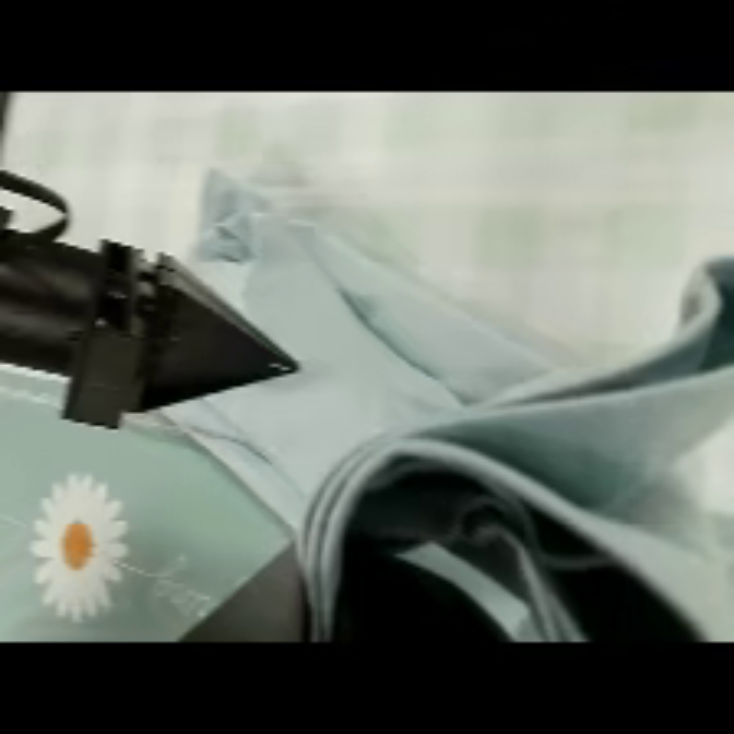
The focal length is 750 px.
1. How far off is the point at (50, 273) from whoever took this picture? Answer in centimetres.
31
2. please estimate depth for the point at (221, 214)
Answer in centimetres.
58
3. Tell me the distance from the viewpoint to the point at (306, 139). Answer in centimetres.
55
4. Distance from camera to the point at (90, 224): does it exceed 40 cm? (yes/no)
yes
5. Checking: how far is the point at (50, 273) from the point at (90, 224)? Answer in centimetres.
39
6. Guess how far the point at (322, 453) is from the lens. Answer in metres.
0.49
